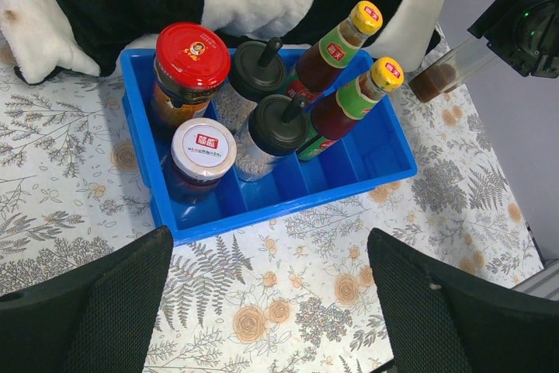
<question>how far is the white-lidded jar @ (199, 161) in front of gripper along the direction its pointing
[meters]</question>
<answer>About 0.138 meters</answer>
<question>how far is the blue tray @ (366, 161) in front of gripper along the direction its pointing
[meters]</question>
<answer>About 0.291 meters</answer>
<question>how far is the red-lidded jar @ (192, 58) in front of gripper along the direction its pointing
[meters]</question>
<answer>About 0.193 meters</answer>
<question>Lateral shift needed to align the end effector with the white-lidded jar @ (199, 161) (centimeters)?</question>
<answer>Left by 6.8 centimeters</answer>
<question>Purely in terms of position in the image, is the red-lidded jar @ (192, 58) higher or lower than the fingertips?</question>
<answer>Higher</answer>
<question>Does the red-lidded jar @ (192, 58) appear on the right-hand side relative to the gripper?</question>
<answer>No</answer>
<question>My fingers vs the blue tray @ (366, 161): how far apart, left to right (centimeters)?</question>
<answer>Right by 14.5 centimeters</answer>
